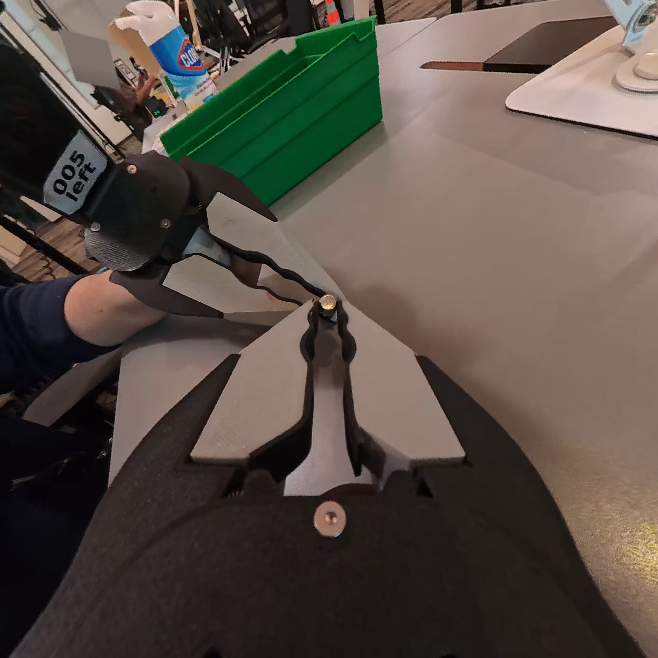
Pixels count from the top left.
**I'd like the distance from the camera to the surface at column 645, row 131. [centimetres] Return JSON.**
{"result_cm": 21.0}

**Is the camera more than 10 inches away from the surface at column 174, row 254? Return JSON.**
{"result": false}

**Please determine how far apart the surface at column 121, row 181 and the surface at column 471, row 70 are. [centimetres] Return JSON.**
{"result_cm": 47.9}

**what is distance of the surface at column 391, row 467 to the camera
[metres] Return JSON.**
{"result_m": 0.067}

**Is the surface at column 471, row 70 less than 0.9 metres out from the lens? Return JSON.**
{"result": true}

